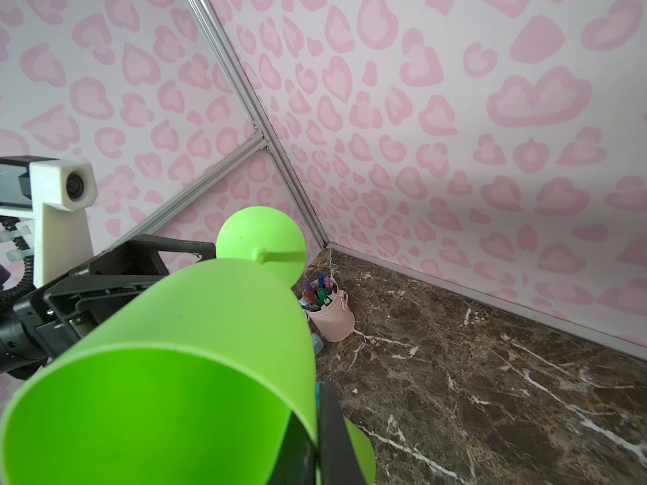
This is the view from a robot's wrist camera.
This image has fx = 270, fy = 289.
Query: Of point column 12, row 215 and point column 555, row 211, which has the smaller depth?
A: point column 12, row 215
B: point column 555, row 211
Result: A: point column 12, row 215
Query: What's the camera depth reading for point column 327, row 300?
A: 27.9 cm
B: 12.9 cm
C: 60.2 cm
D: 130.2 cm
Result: C: 60.2 cm
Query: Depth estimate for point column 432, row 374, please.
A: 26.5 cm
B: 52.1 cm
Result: B: 52.1 cm
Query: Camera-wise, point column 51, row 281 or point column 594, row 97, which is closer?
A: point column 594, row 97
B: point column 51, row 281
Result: B: point column 51, row 281
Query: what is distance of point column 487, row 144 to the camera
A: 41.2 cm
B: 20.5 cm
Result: A: 41.2 cm
